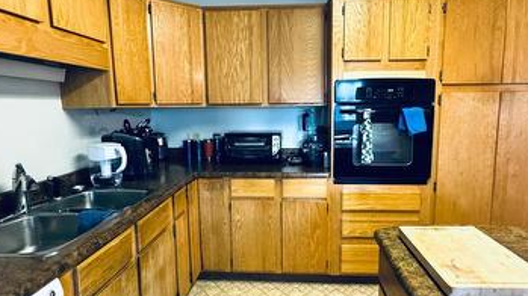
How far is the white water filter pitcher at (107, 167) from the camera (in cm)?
197.0
